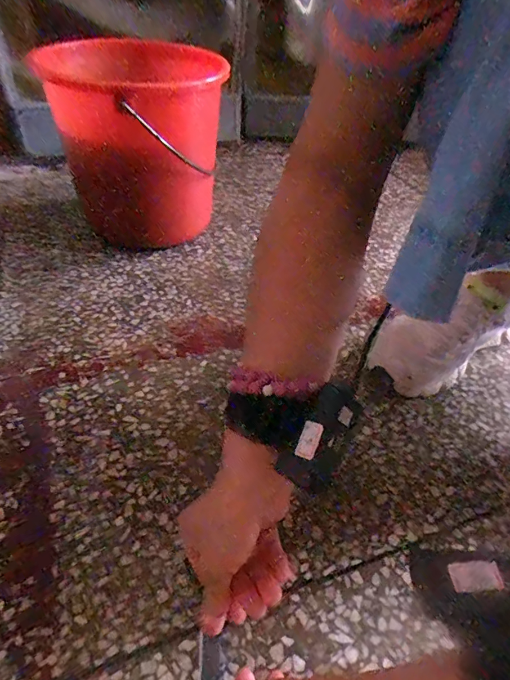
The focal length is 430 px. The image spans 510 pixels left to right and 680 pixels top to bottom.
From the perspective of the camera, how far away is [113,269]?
0.676m

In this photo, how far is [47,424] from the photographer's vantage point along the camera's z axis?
463 millimetres

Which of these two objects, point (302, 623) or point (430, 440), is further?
point (430, 440)

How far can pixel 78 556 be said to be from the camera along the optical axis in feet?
1.230

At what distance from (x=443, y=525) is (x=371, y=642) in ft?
0.432

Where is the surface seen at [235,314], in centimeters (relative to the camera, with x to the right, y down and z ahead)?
(-2.8, -3.6, 61.8)

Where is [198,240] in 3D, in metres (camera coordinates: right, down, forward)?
(-0.100, -0.176, 0.756)

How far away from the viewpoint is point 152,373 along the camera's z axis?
525 mm

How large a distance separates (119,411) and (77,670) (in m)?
0.233

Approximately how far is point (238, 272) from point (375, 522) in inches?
16.52

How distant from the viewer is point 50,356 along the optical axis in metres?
0.535

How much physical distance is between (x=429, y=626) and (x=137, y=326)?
0.461 metres

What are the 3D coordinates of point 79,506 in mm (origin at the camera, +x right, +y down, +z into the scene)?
(-166, 158, 406)

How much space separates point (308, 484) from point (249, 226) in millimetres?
517

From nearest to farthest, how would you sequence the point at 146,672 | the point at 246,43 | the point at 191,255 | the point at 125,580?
the point at 146,672, the point at 125,580, the point at 191,255, the point at 246,43

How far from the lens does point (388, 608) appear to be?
1.194 ft

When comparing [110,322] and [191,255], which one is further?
[191,255]

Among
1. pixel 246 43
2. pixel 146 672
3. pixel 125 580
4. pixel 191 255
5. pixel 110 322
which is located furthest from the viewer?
pixel 246 43

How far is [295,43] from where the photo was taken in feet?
3.226

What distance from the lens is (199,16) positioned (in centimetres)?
75.0

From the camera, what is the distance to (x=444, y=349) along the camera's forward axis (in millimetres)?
529

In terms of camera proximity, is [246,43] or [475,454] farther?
[246,43]

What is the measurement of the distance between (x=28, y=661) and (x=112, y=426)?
20.8cm
